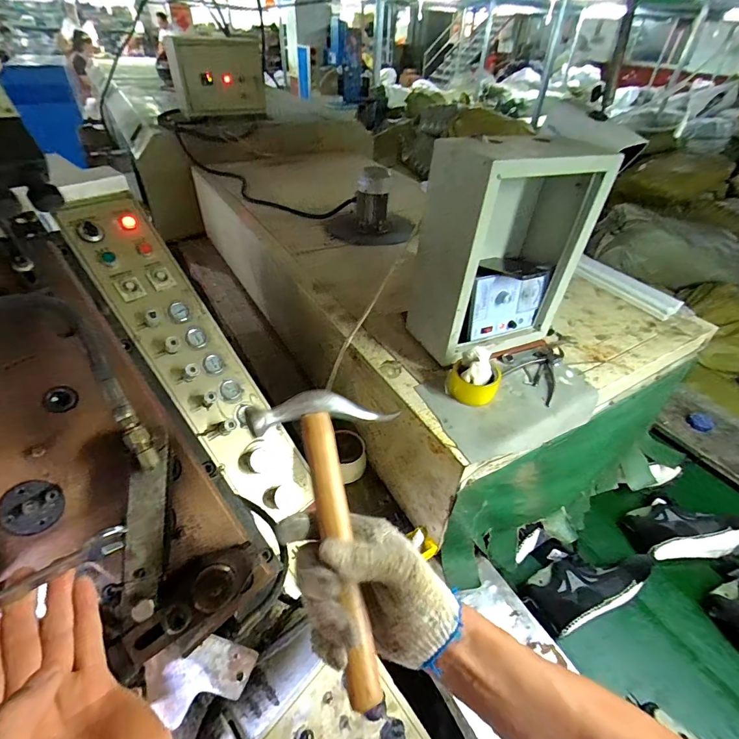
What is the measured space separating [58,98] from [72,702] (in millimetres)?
2253

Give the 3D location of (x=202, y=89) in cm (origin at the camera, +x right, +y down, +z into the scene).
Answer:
(-78.6, -131.7, 184.7)

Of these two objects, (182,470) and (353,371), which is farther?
(353,371)

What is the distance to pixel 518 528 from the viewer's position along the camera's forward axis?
34.86 inches

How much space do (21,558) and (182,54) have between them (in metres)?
2.204

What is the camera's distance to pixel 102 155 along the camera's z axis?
2051 mm

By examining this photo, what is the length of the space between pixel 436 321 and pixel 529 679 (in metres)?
0.606

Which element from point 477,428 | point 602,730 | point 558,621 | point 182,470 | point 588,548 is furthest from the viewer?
point 588,548

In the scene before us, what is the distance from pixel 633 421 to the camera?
0.982 metres

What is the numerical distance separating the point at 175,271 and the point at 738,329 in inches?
94.03

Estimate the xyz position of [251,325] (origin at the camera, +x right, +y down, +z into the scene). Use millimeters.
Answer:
(-458, -173, 1525)

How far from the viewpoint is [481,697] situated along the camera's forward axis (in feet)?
1.022

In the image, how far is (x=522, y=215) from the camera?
920 mm

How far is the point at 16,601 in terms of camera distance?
26.5 cm

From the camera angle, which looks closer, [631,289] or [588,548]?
[588,548]

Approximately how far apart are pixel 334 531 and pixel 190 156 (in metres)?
2.048

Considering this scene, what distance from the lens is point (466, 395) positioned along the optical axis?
2.514 feet

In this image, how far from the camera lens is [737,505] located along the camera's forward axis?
40.12 inches

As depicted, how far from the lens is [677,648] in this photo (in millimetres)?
828

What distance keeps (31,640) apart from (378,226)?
1.353 meters

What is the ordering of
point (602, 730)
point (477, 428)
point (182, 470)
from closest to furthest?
point (602, 730)
point (182, 470)
point (477, 428)

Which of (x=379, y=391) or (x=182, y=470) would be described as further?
(x=379, y=391)

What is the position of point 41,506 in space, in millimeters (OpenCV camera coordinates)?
(-284, 119, 339)
